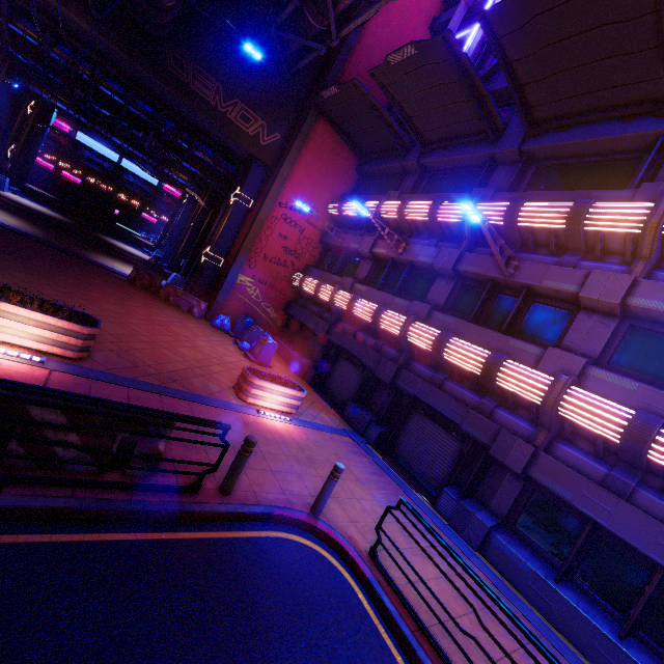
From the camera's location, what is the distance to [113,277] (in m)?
16.7

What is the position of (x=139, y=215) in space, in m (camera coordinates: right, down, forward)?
(-33.68, -20.42, 58.09)

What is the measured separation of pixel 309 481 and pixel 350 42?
816 inches

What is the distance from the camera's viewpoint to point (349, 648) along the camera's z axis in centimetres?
438

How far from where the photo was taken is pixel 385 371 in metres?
12.4

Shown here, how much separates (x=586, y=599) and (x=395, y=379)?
23.4 feet

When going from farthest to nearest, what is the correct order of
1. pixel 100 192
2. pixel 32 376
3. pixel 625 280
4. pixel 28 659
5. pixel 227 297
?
pixel 100 192, pixel 227 297, pixel 625 280, pixel 32 376, pixel 28 659

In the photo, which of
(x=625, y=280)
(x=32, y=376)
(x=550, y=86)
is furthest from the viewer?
(x=550, y=86)

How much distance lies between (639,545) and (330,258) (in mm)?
16944

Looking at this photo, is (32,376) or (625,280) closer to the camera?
(32,376)

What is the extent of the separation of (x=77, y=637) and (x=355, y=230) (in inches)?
696

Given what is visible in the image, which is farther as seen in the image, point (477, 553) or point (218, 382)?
point (218, 382)

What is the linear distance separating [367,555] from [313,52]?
781 inches

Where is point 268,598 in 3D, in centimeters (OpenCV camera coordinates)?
(-86, 360, 449)

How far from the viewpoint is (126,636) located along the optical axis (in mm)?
3316

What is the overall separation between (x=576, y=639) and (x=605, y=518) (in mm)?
2397

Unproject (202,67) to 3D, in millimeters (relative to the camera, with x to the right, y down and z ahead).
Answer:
(-6243, -12762, 16047)

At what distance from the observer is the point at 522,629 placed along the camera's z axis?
416cm

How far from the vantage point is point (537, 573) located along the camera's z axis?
7336mm

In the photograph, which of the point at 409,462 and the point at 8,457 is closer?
the point at 8,457

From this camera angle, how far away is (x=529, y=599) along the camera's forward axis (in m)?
7.29

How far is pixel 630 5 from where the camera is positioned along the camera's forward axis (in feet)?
24.1

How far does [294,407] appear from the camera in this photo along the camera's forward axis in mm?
10828
